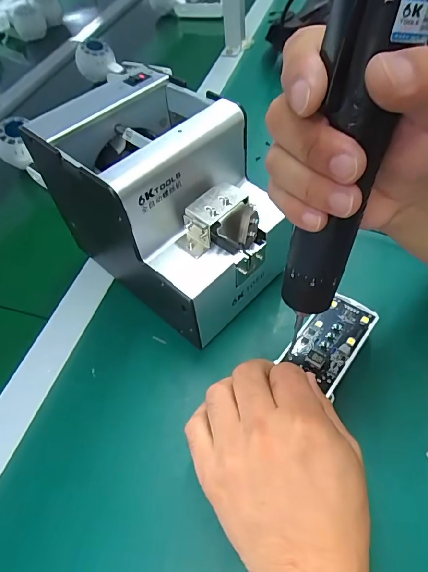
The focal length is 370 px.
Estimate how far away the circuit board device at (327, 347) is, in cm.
29.2
